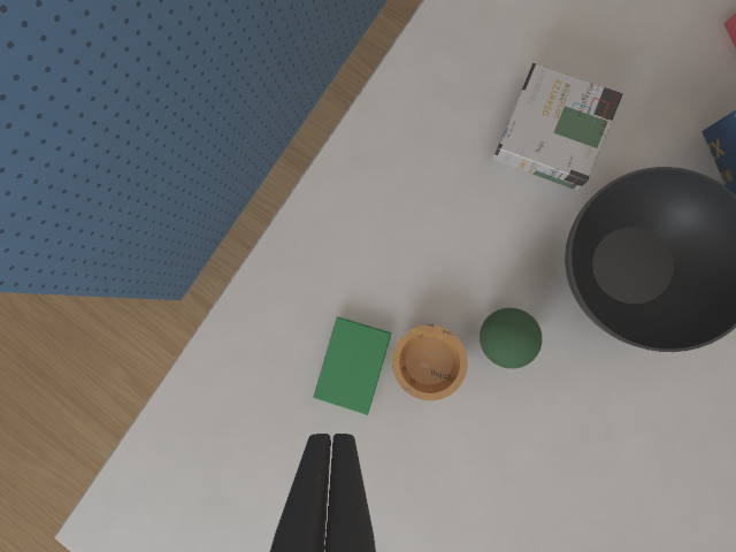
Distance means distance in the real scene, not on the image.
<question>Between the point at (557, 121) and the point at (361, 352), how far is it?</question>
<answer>about 20.4 cm</answer>
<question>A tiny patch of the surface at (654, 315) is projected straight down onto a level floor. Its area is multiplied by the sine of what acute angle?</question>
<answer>about 48°</answer>
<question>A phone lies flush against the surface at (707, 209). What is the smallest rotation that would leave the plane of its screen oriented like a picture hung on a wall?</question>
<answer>about 27°</answer>
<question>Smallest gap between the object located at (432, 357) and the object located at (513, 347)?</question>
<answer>about 1.0 cm</answer>
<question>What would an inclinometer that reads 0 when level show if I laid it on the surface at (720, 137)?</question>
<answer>about 90°</answer>
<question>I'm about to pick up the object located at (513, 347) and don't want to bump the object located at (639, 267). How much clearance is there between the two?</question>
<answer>about 2.7 cm</answer>
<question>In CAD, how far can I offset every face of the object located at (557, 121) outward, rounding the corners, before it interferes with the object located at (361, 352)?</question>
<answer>about 14.3 cm</answer>
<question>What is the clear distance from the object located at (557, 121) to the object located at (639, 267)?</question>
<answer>about 1.3 cm</answer>
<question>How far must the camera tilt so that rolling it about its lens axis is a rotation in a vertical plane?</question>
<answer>about 83°</answer>
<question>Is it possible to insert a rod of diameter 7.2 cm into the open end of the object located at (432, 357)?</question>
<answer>no</answer>
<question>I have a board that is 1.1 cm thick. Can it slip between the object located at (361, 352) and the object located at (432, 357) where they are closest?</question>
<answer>no</answer>
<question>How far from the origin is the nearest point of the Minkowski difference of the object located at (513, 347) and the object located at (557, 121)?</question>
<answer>about 9.4 cm</answer>
